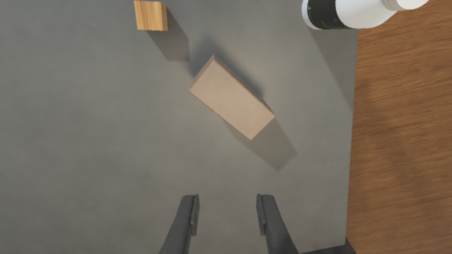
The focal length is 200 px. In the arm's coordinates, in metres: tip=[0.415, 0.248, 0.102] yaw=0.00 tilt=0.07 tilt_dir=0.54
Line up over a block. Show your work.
Block: at (231, 98)
Spot straight below the gripper: (218, 104)
Error right in the image: about 0.014 m
Error up in the image: about 0.006 m
Image right, in the arm's axes = (cos(yaw), sin(yaw)) = (cos(0.00), sin(0.00)) = (1.000, 0.000)
Image up, in the arm's axes = (-sin(yaw), cos(yaw)) = (0.000, 1.000)
Move = error right * image right + error up * image up = 0.014 * (1.000, 0.000) + 0.006 * (0.000, 1.000) = (0.014, 0.006) m
Target = tip + move = (0.415, 0.248) + (0.014, 0.006) = (0.429, 0.254) m
Distance to move = sqrt(0.014^2 + 0.006^2) = 0.015 m
Lined up already (within 0.02 m)? 0.015 < 0.02, so yes
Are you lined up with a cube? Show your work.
Cube: at (150, 15)
Spot straight below the gripper: (218, 104)
Error right in the image: about -0.070 m
Error up in the image: about 0.088 m
Image right, in the arm's axes = (cos(yaw), sin(yaw)) = (cos(0.00), sin(0.00)) = (1.000, 0.000)
Image up, in the arm's axes = (-sin(yaw), cos(yaw)) = (0.000, 1.000)
Move = error right * image right + error up * image up = -0.070 * (1.000, 0.000) + 0.088 * (0.000, 1.000) = (-0.070, 0.088) m
Target = tip + move = (0.415, 0.248) + (-0.070, 0.088) = (0.345, 0.336) m
Distance to move = sqrt((-0.070)^2 + 0.088^2) = 0.112 m
Lined up (within 0.02 m)? 0.112 >= 0.02, so no
